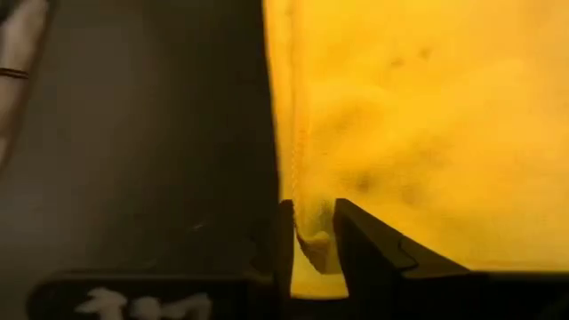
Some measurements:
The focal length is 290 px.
<question>The yellow towel seen at x=420, y=84 sideways from the fingers: how far in inches? No need to be exact. Answer in a sentence.</question>
<answer>Measured left/right from the fingertips, the yellow towel seen at x=420, y=84 sits 2 inches right.</answer>
<question>In its own camera frame, must the tool tip rise or drop to point straight at the yellow towel seen at x=420, y=84? Answer in a sentence.</question>
<answer>In my own camera frame, to point at the yellow towel seen at x=420, y=84 I have to go up.</answer>
<question>How far forward is the yellow towel seen at x=420, y=84, measured from the fingertips along where the gripper points in inches? No need to be exact. Answer in a sentence.</question>
<answer>Counting only the direction the gripper points, the yellow towel seen at x=420, y=84 is ahead of the jaw tips by 2 inches.</answer>
